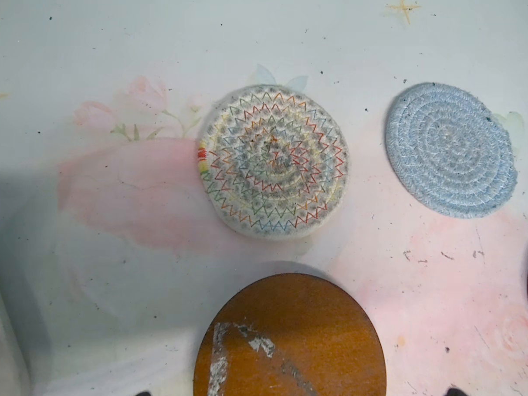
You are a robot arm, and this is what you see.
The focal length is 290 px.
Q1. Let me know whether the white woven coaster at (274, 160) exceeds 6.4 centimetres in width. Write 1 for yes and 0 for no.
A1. 1

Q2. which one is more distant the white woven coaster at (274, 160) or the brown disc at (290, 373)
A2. white woven coaster

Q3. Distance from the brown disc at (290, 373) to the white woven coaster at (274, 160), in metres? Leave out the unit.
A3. 0.126

